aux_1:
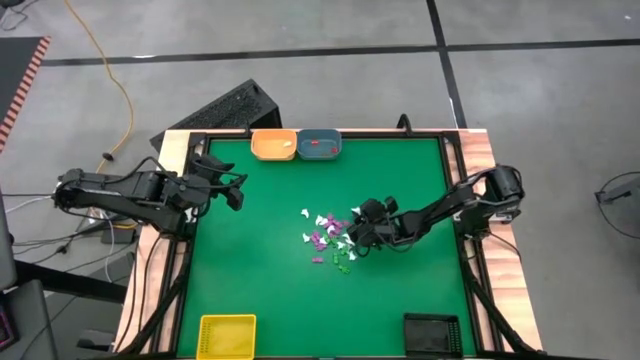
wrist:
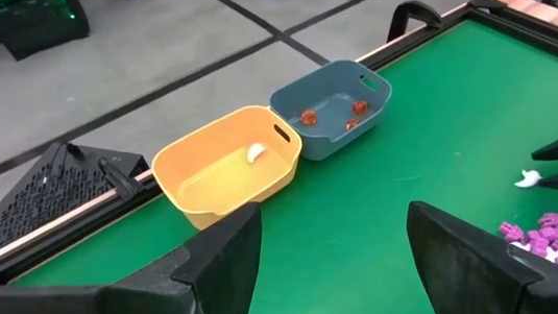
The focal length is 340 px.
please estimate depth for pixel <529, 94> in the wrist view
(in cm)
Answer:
Approx. 50.8 cm
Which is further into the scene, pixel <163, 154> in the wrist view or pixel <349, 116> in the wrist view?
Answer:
Pixel <349, 116> in the wrist view
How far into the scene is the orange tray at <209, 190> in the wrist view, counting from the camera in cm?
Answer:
Approx. 41.7 cm
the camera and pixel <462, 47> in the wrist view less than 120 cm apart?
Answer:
Yes
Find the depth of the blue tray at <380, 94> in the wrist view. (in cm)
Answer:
Approx. 45.4 cm
